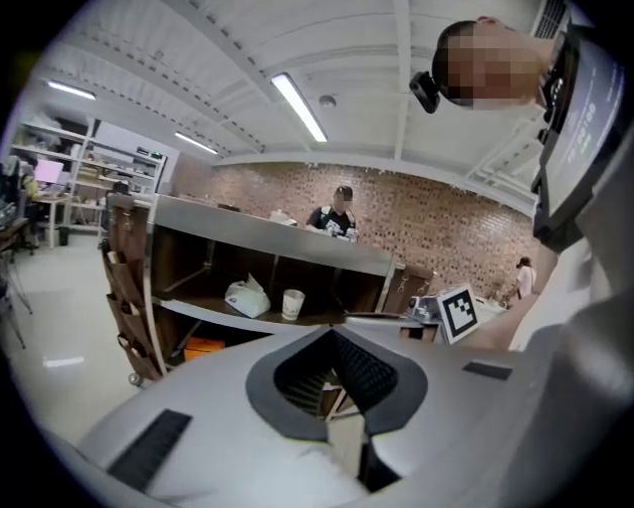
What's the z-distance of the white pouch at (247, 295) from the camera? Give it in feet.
1.5 feet.
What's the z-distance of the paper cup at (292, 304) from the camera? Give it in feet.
1.5 feet.
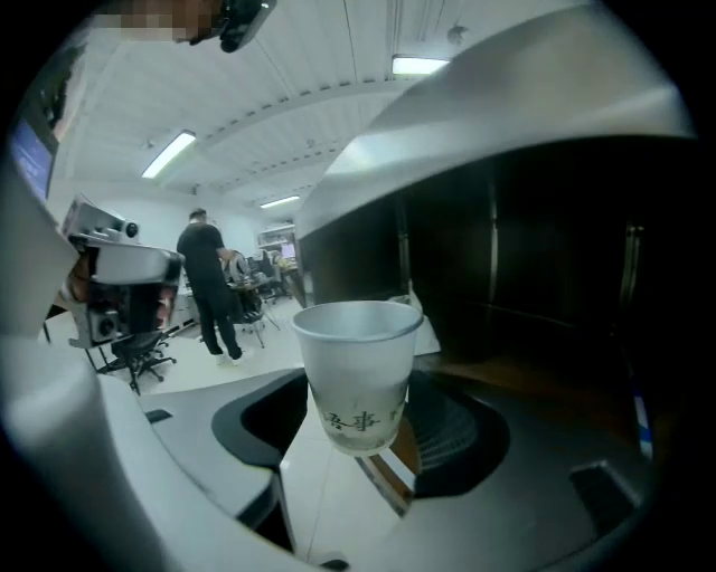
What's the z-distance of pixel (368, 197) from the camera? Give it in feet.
0.5 feet.
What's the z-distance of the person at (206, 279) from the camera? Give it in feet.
3.5 feet.
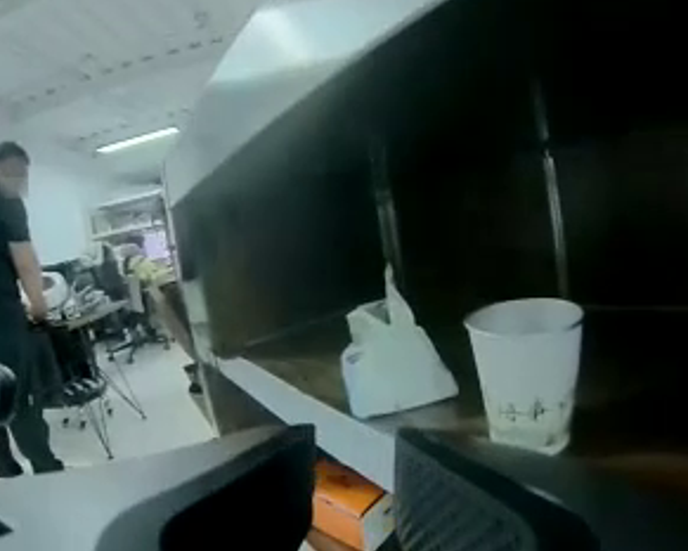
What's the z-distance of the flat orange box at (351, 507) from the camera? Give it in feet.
1.4 feet.
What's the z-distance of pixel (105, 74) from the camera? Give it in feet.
9.0 feet.
